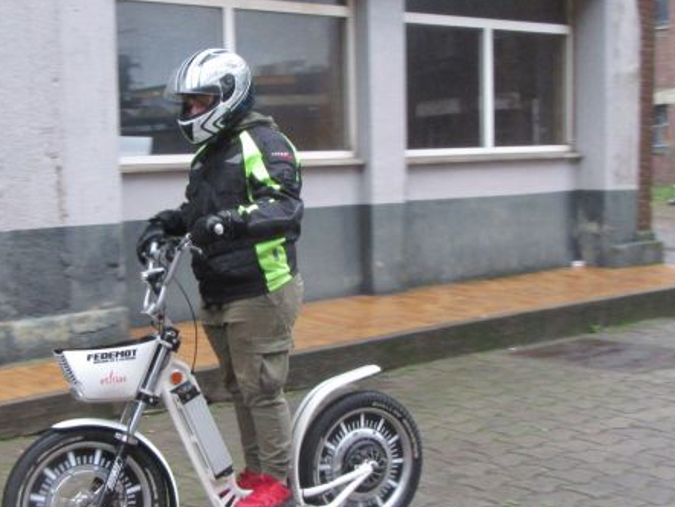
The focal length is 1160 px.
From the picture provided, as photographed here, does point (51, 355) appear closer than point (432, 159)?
Yes

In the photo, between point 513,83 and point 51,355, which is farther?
point 513,83

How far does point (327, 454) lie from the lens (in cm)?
501

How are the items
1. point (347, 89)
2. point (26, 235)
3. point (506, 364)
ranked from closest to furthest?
point (26, 235)
point (506, 364)
point (347, 89)

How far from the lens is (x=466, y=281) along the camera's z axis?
12.1 meters

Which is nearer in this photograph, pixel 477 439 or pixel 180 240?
pixel 180 240

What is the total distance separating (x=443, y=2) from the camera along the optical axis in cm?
1199

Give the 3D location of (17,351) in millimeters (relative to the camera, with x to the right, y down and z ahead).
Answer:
(-2173, 669, 7734)

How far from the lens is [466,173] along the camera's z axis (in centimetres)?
1221

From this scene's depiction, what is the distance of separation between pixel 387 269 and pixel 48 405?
4.85 meters

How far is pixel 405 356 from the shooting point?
29.7 ft

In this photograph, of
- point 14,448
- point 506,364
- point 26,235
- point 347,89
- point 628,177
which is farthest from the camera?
point 628,177

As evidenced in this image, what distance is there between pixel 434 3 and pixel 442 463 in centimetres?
658

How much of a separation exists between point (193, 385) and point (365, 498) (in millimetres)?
1004

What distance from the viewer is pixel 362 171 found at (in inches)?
433

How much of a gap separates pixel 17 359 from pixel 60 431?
3.59 m

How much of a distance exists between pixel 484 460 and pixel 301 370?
2162 millimetres

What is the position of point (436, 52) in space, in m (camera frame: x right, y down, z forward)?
(0.98, -2.02, 11.96)

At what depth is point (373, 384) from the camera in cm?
863

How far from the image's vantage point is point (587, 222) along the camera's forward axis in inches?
529

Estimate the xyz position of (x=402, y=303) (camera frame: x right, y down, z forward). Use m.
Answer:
(0.58, 0.46, 10.66)

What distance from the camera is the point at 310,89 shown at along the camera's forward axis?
10.8 metres

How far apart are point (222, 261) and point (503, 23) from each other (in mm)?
8594
